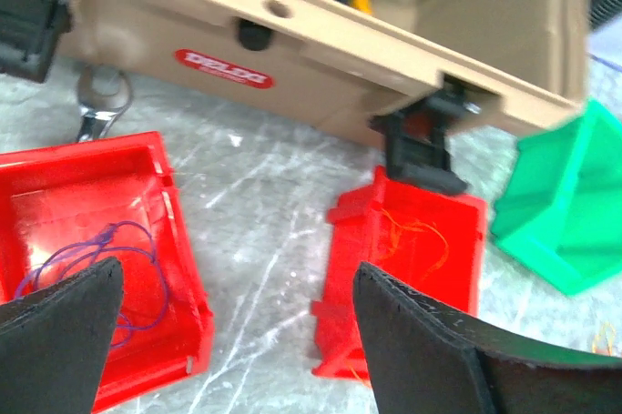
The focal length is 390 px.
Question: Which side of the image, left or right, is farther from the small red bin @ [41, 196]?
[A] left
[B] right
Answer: [B]

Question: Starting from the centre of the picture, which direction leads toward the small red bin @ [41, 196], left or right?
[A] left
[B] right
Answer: [A]

